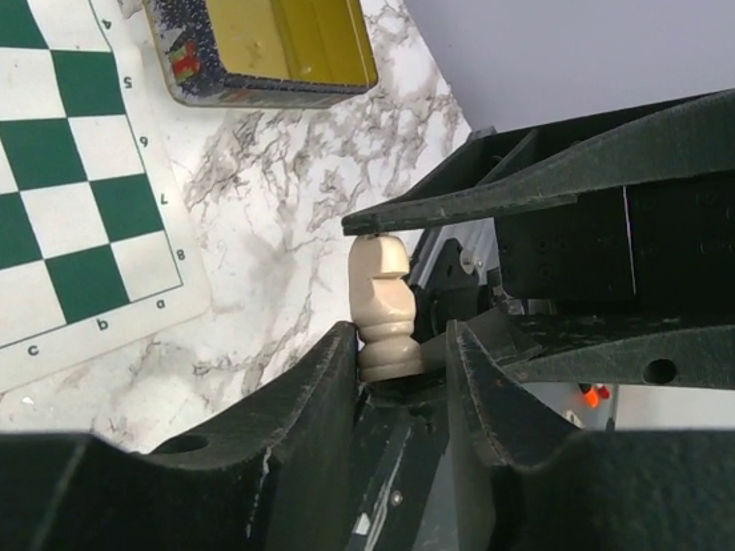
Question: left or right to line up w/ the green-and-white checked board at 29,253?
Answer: left

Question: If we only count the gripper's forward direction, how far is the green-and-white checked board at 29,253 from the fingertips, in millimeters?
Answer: approximately 114 mm

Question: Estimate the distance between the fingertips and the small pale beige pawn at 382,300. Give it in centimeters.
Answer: approximately 1.2 cm

